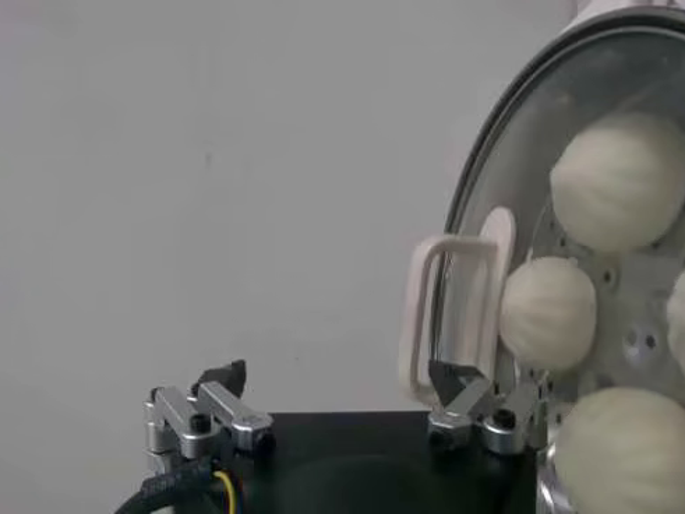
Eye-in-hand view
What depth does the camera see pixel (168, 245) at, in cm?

53.5 centimeters

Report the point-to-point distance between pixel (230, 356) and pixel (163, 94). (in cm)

32.7 centimeters

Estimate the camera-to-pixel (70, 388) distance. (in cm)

50.5 centimeters

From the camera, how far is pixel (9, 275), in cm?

50.5 centimeters

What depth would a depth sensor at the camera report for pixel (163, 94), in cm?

54.6 centimeters

